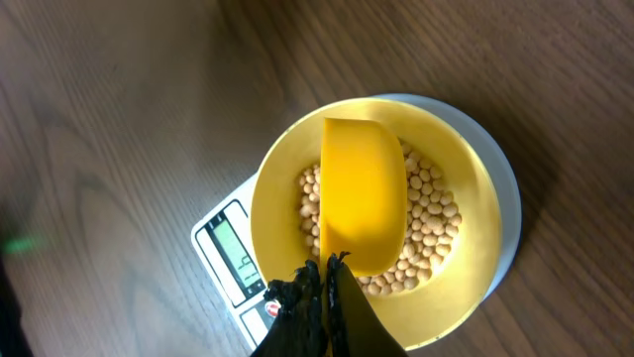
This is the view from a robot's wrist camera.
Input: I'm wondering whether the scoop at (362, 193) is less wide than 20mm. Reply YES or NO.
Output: NO
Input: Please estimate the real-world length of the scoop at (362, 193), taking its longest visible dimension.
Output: 6.1cm
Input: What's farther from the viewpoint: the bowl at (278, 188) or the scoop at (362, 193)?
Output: the bowl
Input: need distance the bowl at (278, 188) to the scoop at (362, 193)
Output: 7.4cm
